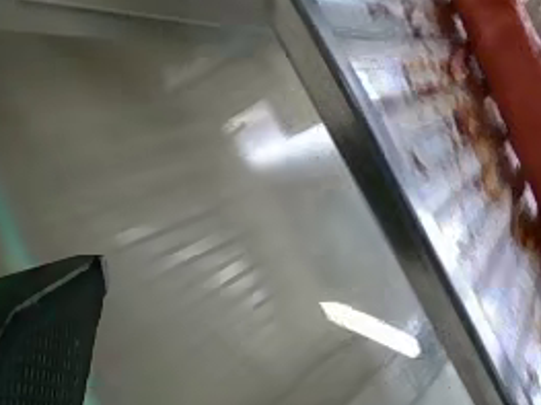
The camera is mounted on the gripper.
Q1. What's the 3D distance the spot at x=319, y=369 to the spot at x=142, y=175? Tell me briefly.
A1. ~8.3 centimetres

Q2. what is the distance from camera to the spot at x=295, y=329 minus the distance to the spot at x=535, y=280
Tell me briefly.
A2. Roughly 9.1 centimetres farther from the camera.

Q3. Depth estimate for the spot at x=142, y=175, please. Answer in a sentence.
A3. That's 23.3 centimetres.

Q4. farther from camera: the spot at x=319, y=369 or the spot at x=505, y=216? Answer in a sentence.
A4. The spot at x=319, y=369 lies farther out.

